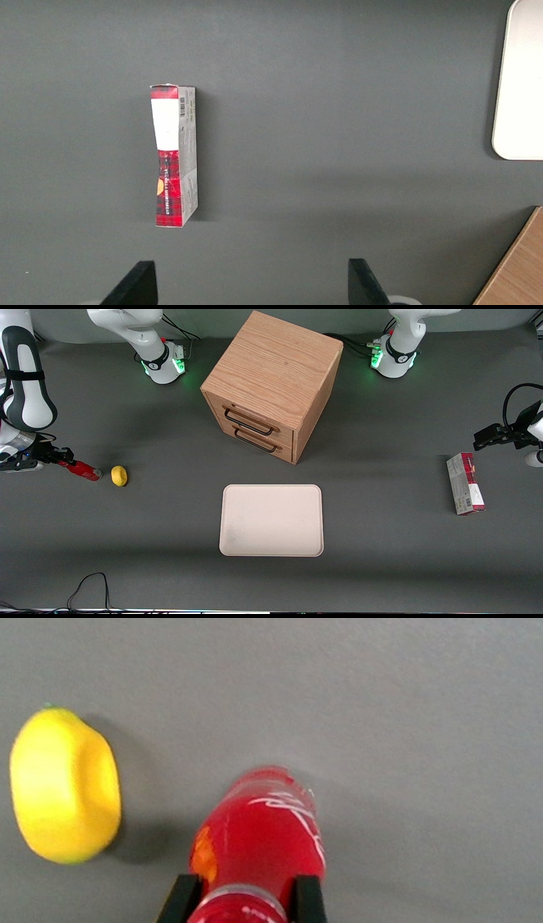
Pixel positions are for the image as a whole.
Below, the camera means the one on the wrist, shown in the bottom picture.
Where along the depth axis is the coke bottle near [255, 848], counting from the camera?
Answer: 0.149m.
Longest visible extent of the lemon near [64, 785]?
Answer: 0.082m.
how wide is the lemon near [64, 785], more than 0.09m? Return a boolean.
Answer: False
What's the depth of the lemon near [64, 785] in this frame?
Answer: 0.241m.
